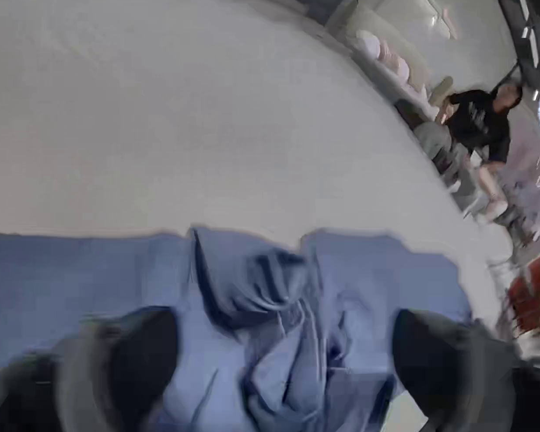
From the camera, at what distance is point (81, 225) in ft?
0.411

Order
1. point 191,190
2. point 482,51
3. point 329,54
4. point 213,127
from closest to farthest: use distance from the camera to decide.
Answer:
point 191,190 → point 213,127 → point 329,54 → point 482,51

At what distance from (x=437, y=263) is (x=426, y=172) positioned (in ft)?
1.098

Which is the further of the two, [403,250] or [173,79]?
[403,250]

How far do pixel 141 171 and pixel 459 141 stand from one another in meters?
2.010

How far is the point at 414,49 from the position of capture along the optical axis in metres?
2.538

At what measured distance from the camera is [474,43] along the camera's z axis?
96.57 inches

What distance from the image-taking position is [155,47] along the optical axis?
0.250 meters

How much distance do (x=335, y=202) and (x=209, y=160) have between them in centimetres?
14.4

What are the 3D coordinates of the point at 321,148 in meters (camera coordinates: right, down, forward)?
(0.069, -0.090, 0.318)

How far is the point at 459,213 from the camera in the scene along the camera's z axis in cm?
58.0

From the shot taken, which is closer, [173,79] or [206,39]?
[173,79]

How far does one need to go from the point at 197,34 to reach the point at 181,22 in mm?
53

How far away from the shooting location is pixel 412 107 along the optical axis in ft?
4.986

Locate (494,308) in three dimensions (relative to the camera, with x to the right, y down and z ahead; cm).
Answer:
(54.8, 24.7, 42.2)

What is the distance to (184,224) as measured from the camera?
0.163 meters

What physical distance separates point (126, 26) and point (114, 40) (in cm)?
5.4

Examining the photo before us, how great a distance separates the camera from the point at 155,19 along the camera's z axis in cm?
29.1

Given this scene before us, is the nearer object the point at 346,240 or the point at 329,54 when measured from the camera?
the point at 346,240

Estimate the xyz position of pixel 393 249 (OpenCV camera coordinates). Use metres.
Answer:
(0.148, 0.043, 0.274)

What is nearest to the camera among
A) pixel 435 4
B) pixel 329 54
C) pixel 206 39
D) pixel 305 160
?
pixel 305 160

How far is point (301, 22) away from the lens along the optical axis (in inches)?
32.79

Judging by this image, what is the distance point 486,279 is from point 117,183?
76.8cm
